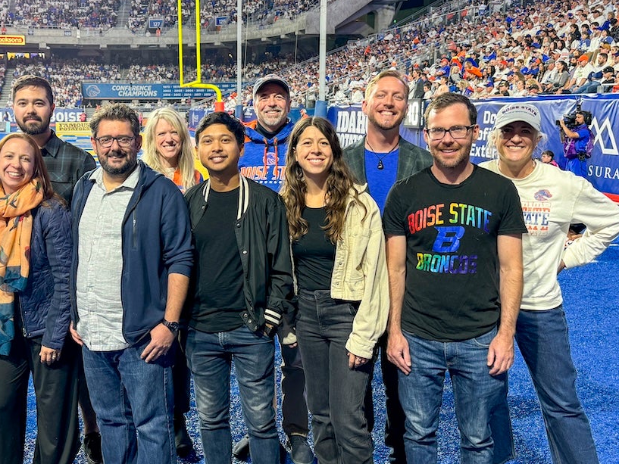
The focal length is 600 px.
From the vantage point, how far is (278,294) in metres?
2.81

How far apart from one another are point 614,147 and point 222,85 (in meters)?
31.7

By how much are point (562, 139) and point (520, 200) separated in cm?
971

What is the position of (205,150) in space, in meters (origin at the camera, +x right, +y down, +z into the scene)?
(-0.49, -0.38, 2.78)

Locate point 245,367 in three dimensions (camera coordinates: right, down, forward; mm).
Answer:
(-309, 637, 2855)

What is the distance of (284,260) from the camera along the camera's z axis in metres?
2.83

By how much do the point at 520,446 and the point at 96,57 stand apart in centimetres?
5342

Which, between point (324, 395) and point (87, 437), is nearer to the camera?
point (324, 395)

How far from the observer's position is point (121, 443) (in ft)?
9.80

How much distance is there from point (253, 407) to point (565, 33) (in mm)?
19393

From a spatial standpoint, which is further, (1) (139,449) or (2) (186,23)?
(2) (186,23)

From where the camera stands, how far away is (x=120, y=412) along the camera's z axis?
2922 millimetres

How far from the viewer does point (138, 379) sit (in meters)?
2.80

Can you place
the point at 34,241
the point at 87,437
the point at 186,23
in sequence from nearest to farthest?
1. the point at 34,241
2. the point at 87,437
3. the point at 186,23

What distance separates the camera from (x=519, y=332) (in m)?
3.11

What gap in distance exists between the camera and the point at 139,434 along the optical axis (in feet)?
9.43

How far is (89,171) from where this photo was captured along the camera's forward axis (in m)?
3.36

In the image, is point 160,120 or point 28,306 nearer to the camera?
point 28,306

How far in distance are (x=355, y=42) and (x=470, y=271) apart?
39.6m

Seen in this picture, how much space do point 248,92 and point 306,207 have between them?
33.3 meters

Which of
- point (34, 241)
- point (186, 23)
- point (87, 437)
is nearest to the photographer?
point (34, 241)

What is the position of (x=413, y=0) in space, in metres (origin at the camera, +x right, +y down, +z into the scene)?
(7.66, -17.36, 45.43)

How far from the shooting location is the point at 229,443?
2.97 metres
